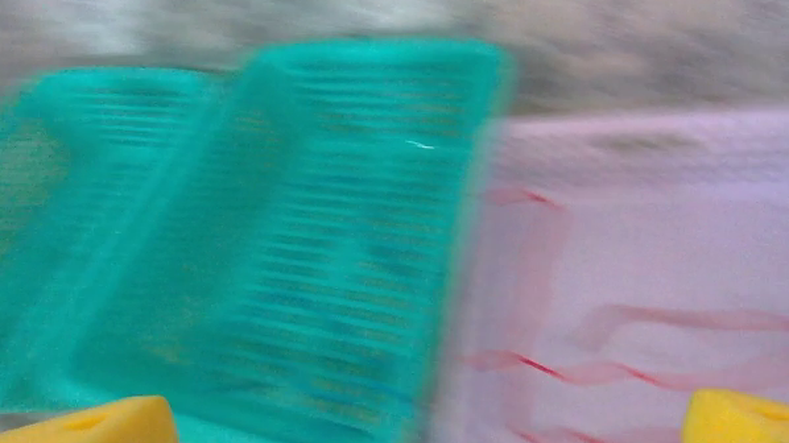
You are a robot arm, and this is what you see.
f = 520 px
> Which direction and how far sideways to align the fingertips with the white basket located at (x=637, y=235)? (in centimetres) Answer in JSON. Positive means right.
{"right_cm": 17.2}
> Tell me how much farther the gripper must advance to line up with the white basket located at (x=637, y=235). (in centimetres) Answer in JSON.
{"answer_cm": 30.0}
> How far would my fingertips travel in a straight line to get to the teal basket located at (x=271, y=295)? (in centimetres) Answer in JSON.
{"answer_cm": 39.1}
